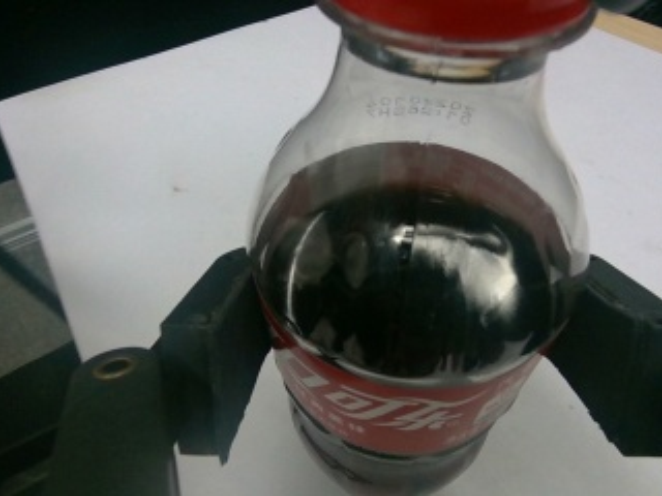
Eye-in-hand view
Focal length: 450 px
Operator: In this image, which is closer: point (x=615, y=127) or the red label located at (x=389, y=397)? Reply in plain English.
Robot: The red label located at (x=389, y=397) is closer.
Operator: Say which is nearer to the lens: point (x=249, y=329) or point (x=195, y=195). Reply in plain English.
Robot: Point (x=249, y=329), by the look of it.
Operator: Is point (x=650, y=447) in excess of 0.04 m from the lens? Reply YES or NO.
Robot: YES
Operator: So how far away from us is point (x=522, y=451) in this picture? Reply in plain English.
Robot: Approximately 0.173 m.
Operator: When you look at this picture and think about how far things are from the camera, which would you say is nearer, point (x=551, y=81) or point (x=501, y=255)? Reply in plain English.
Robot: Point (x=501, y=255) is nearer.
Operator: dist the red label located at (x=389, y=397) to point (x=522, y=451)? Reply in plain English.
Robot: Around 0.133 m.
